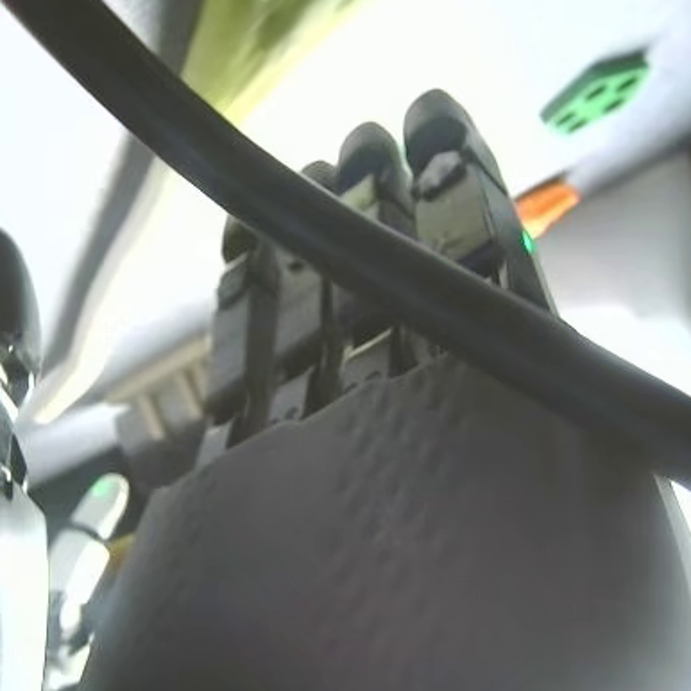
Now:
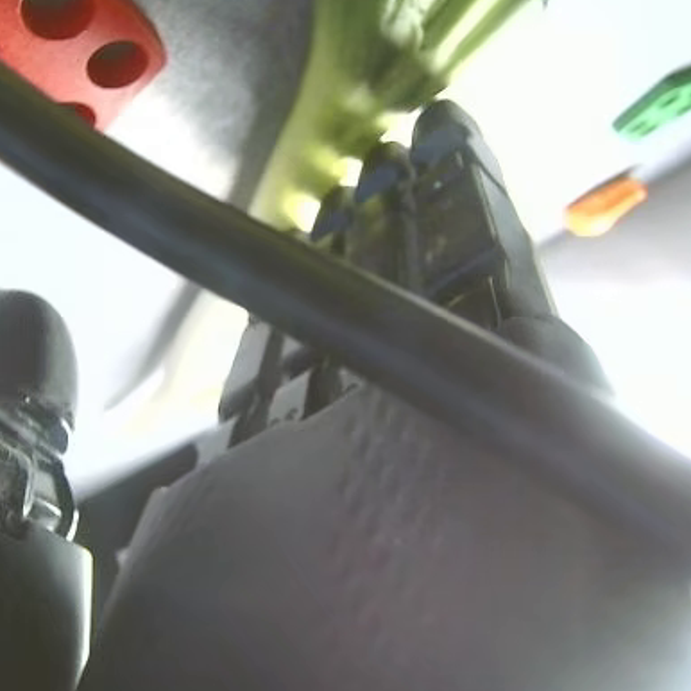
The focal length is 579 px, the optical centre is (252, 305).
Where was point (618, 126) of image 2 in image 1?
[545, 116]
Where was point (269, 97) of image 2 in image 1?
[158, 12]
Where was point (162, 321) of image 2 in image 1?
[70, 287]
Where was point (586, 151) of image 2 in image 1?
[516, 143]
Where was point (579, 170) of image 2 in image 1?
[511, 167]
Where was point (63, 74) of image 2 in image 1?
out of view
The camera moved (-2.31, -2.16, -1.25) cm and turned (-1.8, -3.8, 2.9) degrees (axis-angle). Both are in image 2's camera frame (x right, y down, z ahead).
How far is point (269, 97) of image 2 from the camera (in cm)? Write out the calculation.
In image 1: (158, 12)
Lens distortion: small
Without the rotation = (158, 12) rotated by (1.8, 3.8, -2.9) degrees = (181, -4)
Shift in y = -4 - 97 = -101 px
Pixels from centre = -4 - 305 = -309 px
Depth = (focal length * move down - pixels from centre * move ahead) / shift = (579 * (-2.16) - (-309) * (-1.25)) / (-101) = (-1250.64 - 386.25) / (-101) = -1636.89 / (-101) = 16.2 cm
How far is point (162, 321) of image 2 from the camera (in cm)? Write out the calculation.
In image 1: (70, 287)
Lens distortion: small
Without the rotation = (70, 287) rotated by (1.8, 3.8, -2.9) degrees = (110, 277)
Shift in x = 110 - 162 = -52 px
Pixels from centre = 110 - 252 = -142 px
Depth = (focal length * move right - pixels from centre * move ahead) / shift = (579 * (-2.31) - (-142) * (-1.25)) / (-52) = (-1337.49 - 177.5) / (-52) = -1514.99 / (-52) = 29.1 cm
